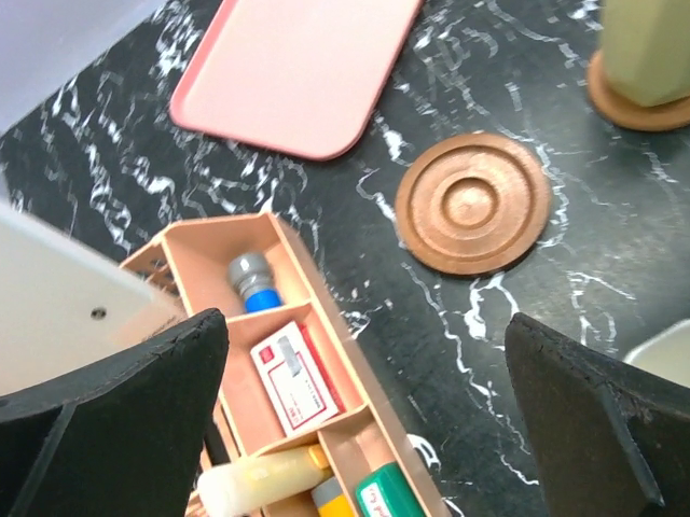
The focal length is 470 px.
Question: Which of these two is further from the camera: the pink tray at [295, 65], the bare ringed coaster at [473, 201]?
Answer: the pink tray

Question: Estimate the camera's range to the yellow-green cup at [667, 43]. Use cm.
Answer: 23.8 cm

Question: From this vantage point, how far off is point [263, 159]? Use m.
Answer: 0.425 m

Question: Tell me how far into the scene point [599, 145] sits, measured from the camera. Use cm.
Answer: 31.4 cm

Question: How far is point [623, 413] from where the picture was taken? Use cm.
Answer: 7.8 cm

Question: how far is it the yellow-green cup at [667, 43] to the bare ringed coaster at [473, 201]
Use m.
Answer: 0.144 m

